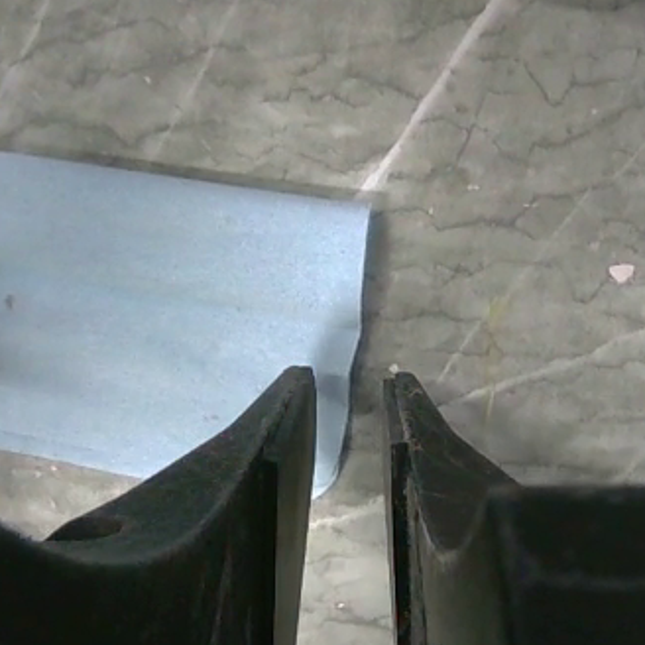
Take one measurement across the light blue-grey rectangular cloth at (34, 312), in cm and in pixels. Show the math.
Real size ≈ 6.5 cm
Opposite edges: (15, 449), (56, 162)
Size in pixels = sqrt((56 - 15)^2 + (449 - 162)^2) = 290 px
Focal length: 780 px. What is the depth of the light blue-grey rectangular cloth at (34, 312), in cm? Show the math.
Depth = focal length * real size / size in pixels = 780 * 6.5 / 290 = 17.5 cm
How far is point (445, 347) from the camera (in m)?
0.155
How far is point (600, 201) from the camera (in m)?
0.145
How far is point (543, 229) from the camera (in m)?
0.148
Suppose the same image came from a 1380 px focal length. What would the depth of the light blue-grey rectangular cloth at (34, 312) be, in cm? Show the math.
Depth = focal length * real size / size in pixels = 1380 * 6.5 / 290 = 30.9 cm
